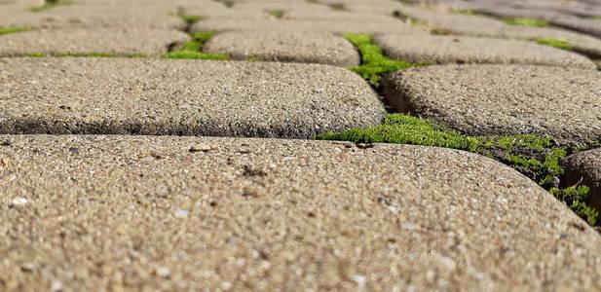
Q1. Please report the distance between the lens and the paving stone at [307, 25].
[a] 55 inches
[b] 6 inches
[c] 26 inches
[d] 12 inches
A1. [c]

Q2. How much does the paving stone at [307, 25] measure along its longest side?
[a] 5 inches
[b] 8 inches
A2. [b]

